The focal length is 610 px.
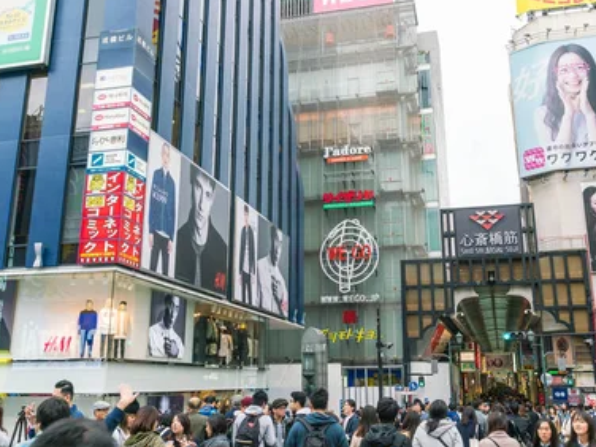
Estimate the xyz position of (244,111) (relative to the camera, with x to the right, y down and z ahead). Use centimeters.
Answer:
(-303, -642, 3493)

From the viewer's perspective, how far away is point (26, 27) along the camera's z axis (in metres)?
23.1

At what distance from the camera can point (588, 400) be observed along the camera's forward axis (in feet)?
114

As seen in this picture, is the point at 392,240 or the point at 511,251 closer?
the point at 511,251

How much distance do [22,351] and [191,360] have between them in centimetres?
749

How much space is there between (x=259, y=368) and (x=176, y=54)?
60.2 ft

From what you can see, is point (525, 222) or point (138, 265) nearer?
point (138, 265)

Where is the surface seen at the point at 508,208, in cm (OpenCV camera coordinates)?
(1193, -86, 3414)

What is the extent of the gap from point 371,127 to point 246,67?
58.2 ft

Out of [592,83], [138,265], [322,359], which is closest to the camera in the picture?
[138,265]

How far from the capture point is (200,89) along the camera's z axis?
2892cm

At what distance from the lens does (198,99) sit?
28.7 metres

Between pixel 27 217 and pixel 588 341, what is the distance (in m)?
35.5

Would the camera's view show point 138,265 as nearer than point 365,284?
Yes

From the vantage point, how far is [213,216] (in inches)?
1117

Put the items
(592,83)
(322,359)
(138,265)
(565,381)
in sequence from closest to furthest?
(138,265) < (322,359) < (565,381) < (592,83)

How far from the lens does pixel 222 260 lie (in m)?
29.0

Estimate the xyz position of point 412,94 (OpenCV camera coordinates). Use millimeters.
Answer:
(9715, -10921, 50793)

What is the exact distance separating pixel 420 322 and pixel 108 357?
18.8m

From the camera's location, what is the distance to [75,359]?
67.0ft

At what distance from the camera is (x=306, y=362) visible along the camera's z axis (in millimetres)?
29139

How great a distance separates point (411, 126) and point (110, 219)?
37.0 metres

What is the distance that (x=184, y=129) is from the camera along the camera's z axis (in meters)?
26.2
